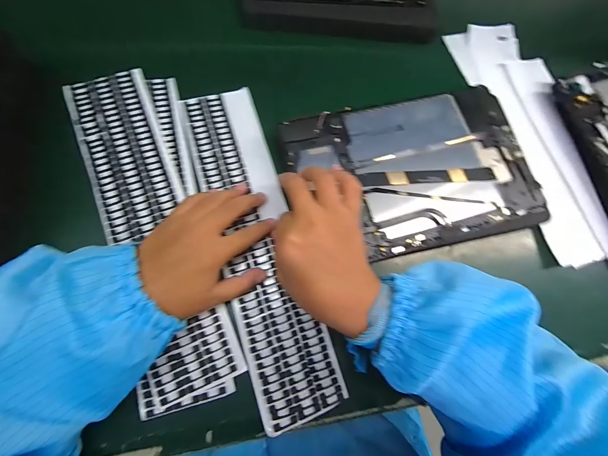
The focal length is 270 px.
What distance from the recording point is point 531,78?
1.105 feet

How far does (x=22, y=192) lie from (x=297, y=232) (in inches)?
11.01

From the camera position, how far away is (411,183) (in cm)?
25.6

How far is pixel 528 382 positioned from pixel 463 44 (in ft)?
1.25

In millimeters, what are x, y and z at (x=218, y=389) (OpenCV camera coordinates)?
(-69, 131, 215)

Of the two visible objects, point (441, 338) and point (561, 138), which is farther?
point (561, 138)

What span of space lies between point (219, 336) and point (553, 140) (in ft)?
1.41

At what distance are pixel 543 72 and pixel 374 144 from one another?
275mm

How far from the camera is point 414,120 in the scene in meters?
0.28

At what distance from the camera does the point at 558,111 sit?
1.070ft

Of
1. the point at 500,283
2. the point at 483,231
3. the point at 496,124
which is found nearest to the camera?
the point at 500,283

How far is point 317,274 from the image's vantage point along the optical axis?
183 millimetres

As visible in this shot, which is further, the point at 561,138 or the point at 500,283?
the point at 561,138

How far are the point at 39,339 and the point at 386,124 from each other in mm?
313

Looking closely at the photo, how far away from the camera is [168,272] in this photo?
189mm

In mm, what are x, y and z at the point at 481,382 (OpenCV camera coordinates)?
(108, 94, 161)

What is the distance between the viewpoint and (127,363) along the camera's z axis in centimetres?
16.9

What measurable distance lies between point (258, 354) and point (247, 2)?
37.7 centimetres

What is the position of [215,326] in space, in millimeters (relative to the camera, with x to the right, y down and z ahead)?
(-76, 83, 225)

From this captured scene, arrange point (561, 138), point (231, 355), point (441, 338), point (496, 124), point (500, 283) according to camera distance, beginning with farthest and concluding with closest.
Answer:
point (561, 138), point (496, 124), point (231, 355), point (500, 283), point (441, 338)

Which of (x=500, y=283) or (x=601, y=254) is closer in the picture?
(x=500, y=283)

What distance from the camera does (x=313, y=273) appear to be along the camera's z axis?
18.2 cm

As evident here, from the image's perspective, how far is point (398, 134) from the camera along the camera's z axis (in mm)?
270
